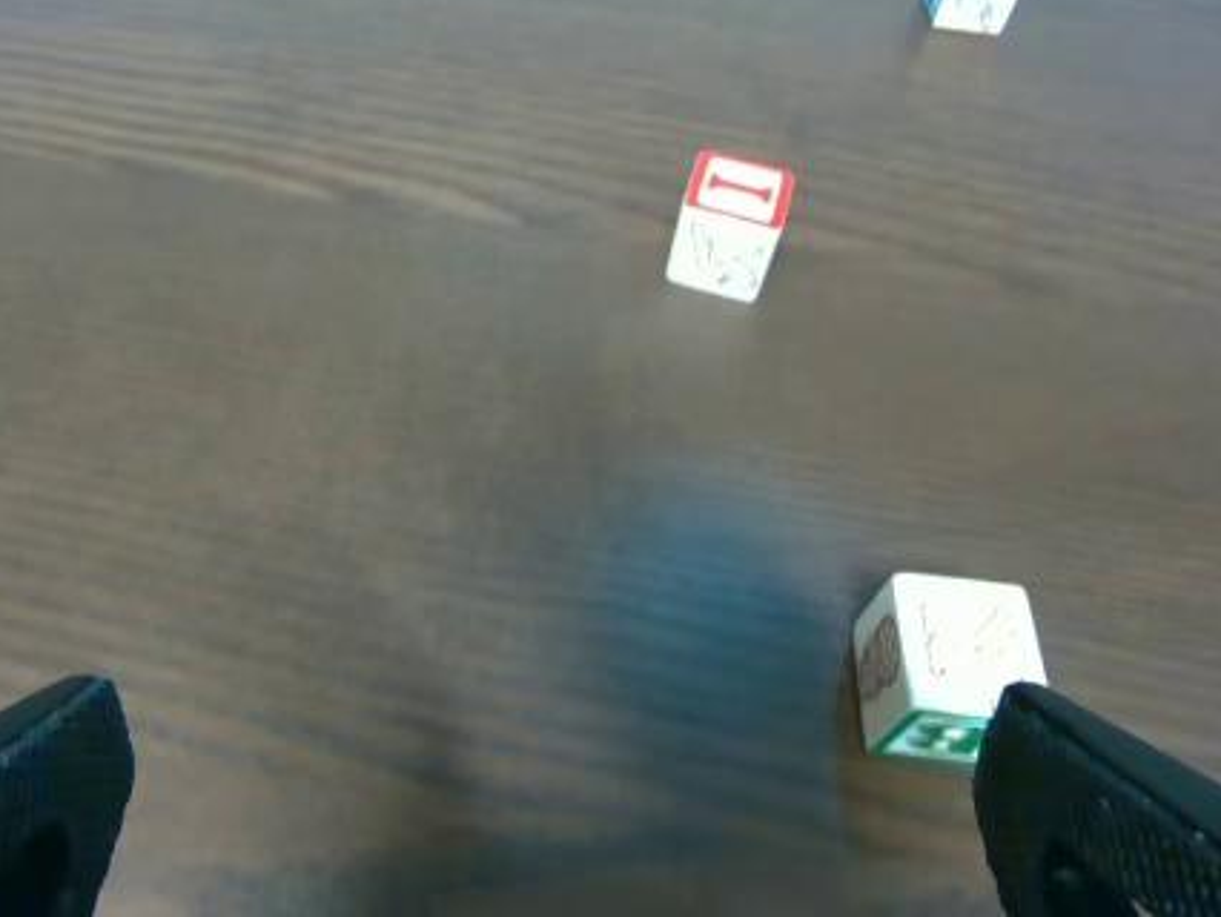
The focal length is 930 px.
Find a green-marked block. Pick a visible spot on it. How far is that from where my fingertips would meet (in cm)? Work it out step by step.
Where the fingertips would meet: at (535, 731), depth: about 9.5 cm
Green-marked block: at (947, 669), depth: about 19.2 cm
Forward = object depth - fingertip depth = 19.2 - 9.5 = 9.7 cm
Right of the fingertips: about 8.4 cm
Down from the fingertips: about 2.2 cm
Total distance = sqrt(forward^2 + right^2 + down^2) = sqrt(9.7^2 + 8.4^2 + 2.2^2) = 13.0 cm
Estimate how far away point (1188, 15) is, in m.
0.430
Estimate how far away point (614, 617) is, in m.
0.227
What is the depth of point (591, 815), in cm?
19.9
